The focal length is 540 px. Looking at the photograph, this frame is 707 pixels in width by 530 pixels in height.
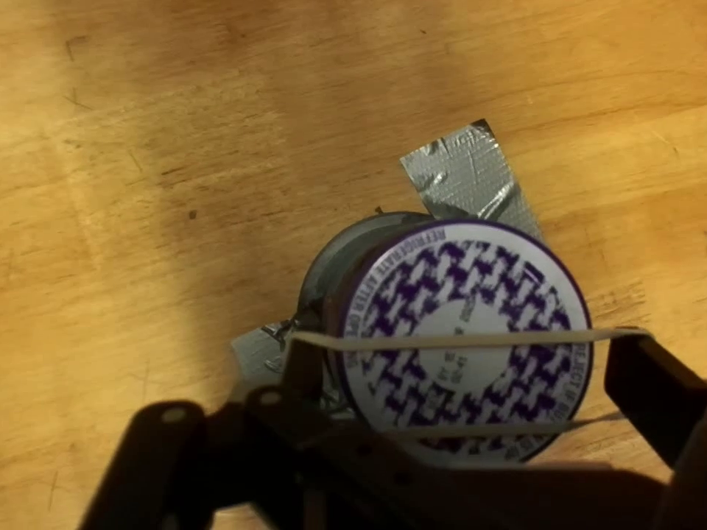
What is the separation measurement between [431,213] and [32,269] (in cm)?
19.6

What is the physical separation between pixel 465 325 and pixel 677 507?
0.077m

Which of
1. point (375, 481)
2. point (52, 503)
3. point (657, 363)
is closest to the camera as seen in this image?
point (375, 481)

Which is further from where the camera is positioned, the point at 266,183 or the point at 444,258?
the point at 266,183

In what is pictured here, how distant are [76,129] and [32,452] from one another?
0.157 metres

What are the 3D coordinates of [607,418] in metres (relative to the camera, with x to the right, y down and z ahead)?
(0.127, 0.077, 0.267)

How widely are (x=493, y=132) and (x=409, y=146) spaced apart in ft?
0.139

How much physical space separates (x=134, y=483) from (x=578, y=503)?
7.3cm

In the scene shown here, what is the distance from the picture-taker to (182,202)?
10.47 inches

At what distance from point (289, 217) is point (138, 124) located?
3.39 inches

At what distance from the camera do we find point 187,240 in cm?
26.6

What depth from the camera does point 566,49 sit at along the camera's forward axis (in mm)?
271

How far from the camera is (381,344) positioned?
0.473ft

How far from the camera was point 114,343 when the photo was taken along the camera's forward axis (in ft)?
0.866

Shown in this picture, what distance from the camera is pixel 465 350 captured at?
0.480 ft

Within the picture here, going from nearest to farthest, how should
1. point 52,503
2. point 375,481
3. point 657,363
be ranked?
point 375,481, point 657,363, point 52,503

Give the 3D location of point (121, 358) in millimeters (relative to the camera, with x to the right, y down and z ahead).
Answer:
(-112, 46, 264)

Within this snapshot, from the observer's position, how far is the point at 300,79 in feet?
0.880

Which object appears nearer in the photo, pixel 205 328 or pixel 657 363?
pixel 657 363

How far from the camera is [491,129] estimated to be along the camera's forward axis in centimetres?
27.0

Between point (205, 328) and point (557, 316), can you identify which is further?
point (205, 328)

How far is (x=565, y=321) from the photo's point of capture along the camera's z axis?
0.486 ft

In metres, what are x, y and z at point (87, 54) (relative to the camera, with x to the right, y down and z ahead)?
(-0.129, -0.103, 0.266)
